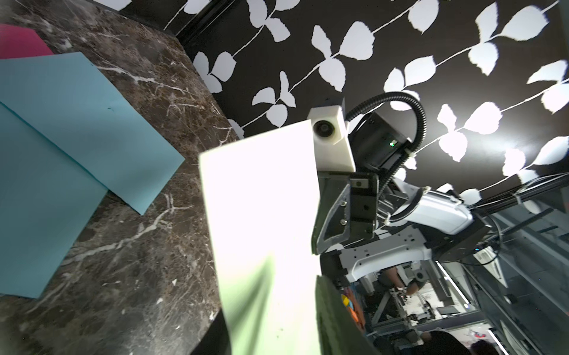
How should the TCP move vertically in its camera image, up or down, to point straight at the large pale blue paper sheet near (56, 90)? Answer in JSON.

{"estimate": "up"}

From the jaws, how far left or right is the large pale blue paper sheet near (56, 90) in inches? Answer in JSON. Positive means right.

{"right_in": -11.2}

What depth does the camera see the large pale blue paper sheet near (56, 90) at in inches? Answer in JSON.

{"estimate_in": 10.0}

